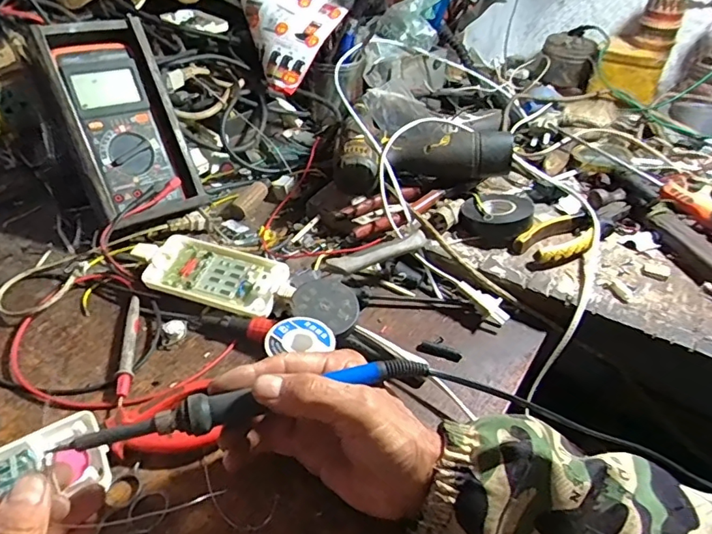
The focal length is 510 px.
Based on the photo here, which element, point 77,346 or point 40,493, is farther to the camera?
point 77,346

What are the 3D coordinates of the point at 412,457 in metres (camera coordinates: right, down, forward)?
(0.032, 0.109, 0.291)

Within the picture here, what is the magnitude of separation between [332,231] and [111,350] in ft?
0.844

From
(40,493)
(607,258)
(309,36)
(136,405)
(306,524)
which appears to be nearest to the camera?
(40,493)

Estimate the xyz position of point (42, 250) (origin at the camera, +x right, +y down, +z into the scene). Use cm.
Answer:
(-32.0, -1.7, 52.0)

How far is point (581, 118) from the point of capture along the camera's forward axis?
0.729 m

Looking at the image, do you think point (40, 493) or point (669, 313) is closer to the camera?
point (40, 493)

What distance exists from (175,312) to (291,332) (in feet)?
0.425

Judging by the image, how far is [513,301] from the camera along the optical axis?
495 millimetres

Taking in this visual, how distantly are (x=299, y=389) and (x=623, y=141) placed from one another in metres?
0.627

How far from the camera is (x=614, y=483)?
0.314 metres

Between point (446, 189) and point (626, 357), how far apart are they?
25.5cm

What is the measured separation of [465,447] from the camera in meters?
0.307

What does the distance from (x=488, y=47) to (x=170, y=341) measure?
0.920m

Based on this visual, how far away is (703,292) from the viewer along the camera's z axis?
0.491m

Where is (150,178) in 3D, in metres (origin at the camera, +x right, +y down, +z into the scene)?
(-0.219, -0.094, 0.545)

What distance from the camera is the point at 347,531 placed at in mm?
329

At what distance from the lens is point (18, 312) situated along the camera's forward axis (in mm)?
438

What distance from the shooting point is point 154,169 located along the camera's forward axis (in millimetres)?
551

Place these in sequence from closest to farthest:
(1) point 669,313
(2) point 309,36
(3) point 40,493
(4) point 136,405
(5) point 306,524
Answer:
(3) point 40,493 → (5) point 306,524 → (4) point 136,405 → (1) point 669,313 → (2) point 309,36

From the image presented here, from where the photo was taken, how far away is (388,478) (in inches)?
11.70

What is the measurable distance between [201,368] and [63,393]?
0.336ft

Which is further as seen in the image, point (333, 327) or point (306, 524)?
point (333, 327)
